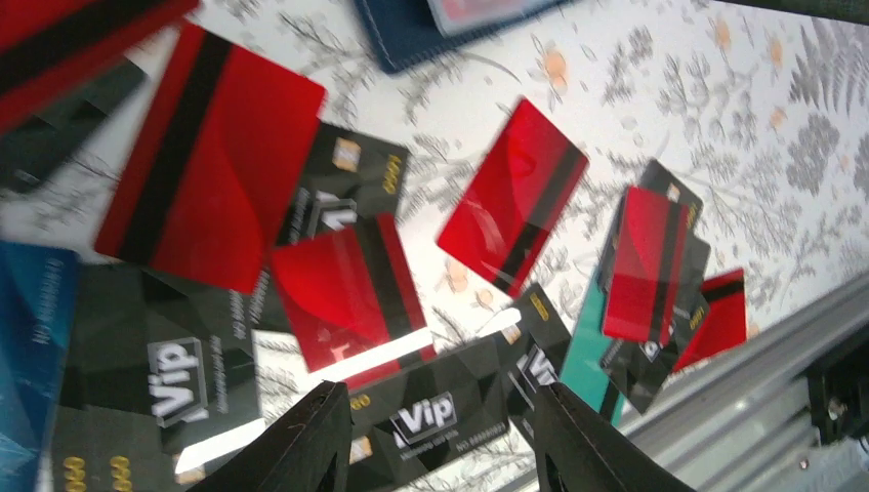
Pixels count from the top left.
<question>From the camera's view, which side of the black card @ <465, 394> should you push, left or right, to slide it away from the metal rail @ <738, 380>?</question>
<answer>Right</answer>
<question>If the metal rail @ <738, 380> were stacked directly on top of the black card @ <465, 394>, which way would the metal rail @ <738, 380> have to shift sideways in the image: right or left?</question>
<answer>Left</answer>
